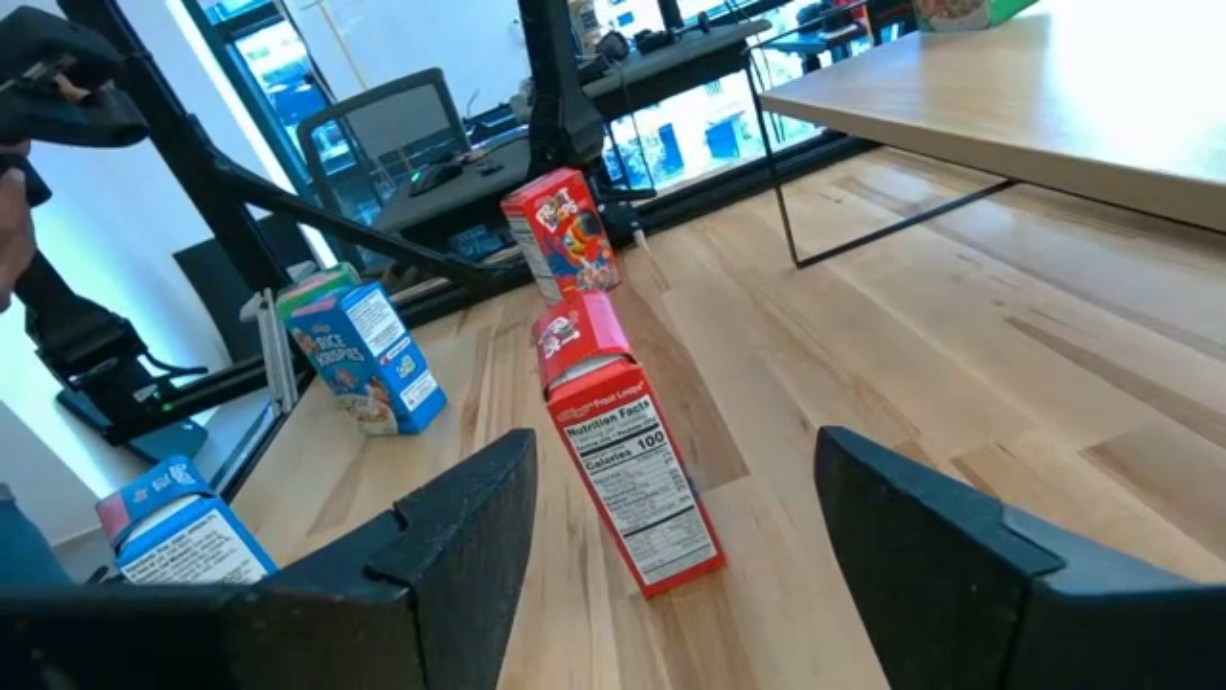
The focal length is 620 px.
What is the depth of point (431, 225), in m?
1.078
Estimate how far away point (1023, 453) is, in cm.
28.7
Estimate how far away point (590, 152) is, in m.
0.681
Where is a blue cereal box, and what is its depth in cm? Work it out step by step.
Position in the image: (347, 328)
Edge pixels: (325, 294), (411, 432)
Apparent size = √((411 - 325)² + (432 - 294)²) = 163 px
True size ≈ 12.9 cm
Distance = focal length × true size / apparent size = 620 × 12.9 / 163 = 49.1 cm
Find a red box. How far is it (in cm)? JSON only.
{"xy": [602, 401], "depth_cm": 23.5}
